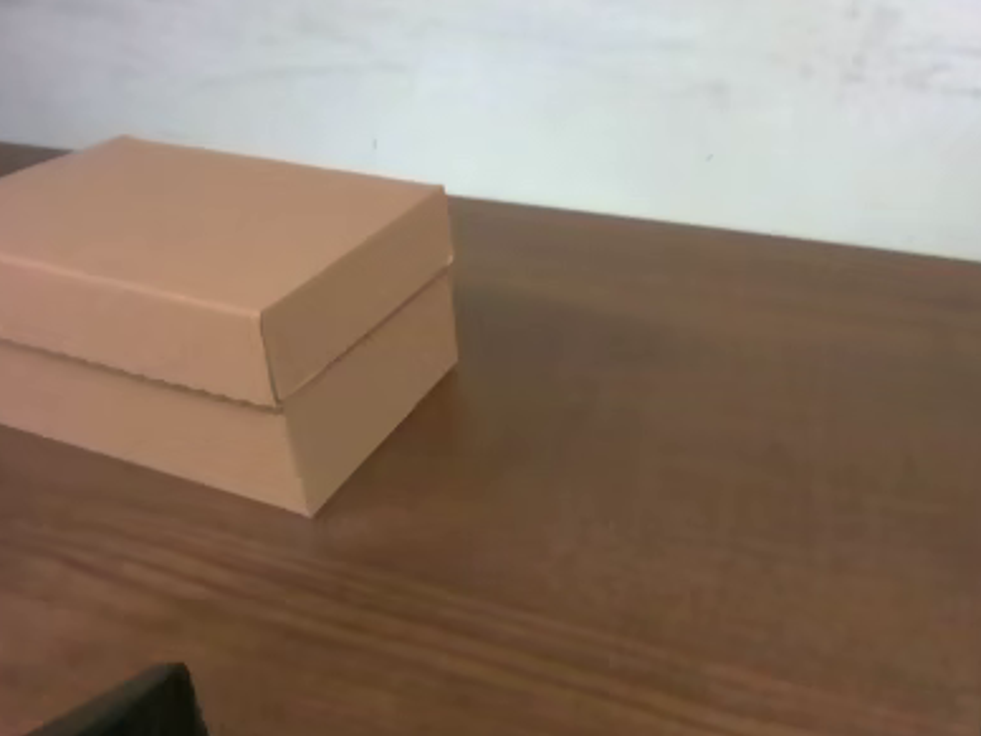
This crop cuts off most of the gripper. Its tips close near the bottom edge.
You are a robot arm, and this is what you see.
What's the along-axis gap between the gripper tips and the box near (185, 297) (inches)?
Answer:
8.4 in
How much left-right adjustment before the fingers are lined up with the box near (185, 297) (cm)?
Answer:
left: 15.2 cm
